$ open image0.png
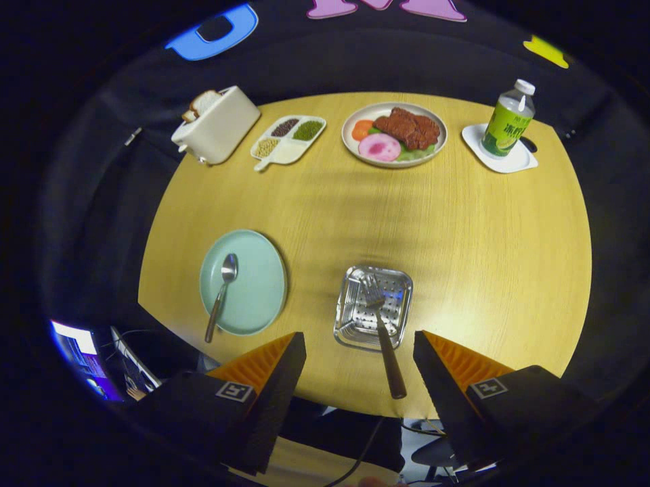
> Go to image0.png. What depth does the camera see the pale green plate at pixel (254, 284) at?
approximately 381 millimetres
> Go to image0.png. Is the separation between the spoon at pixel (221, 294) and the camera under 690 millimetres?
yes
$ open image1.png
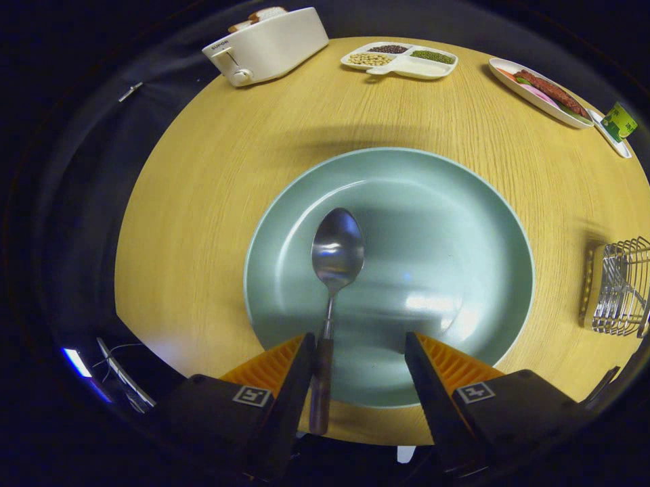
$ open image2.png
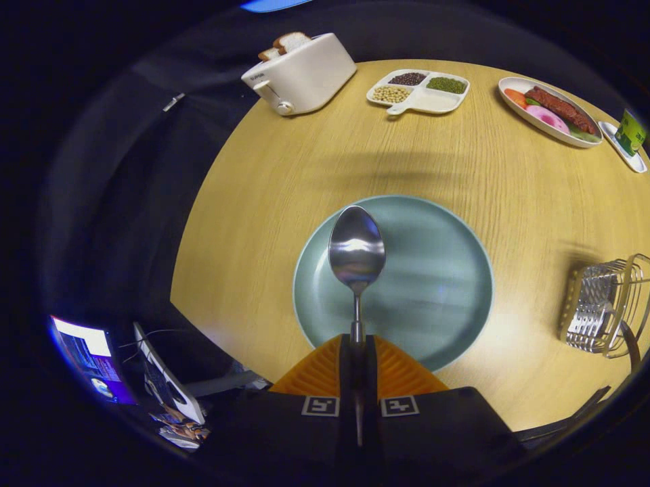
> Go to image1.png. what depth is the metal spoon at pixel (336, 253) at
approximately 157 millimetres
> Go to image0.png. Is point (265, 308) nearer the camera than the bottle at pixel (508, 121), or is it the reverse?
the bottle at pixel (508, 121)
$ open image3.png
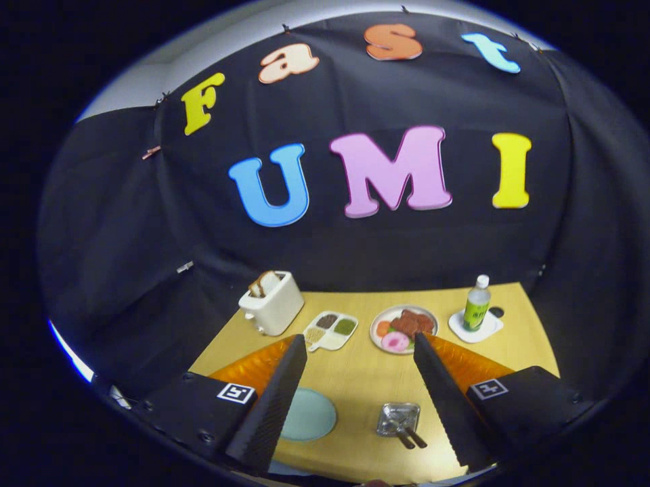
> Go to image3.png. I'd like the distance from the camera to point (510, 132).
approximately 454 millimetres
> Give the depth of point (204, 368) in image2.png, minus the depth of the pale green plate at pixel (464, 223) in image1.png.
738 millimetres
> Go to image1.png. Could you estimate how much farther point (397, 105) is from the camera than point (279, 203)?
approximately 30 millimetres
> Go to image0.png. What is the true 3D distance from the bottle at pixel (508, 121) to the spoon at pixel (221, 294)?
approximately 599 millimetres
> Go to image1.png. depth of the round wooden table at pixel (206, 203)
approximately 229 millimetres
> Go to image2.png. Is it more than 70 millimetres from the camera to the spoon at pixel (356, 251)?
yes
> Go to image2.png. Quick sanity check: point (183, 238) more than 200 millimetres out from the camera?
yes
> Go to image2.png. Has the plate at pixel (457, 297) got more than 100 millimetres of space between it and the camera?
yes
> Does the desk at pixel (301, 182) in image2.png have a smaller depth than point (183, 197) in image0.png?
yes
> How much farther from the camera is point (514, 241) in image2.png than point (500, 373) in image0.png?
106 millimetres
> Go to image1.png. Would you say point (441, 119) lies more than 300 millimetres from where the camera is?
no
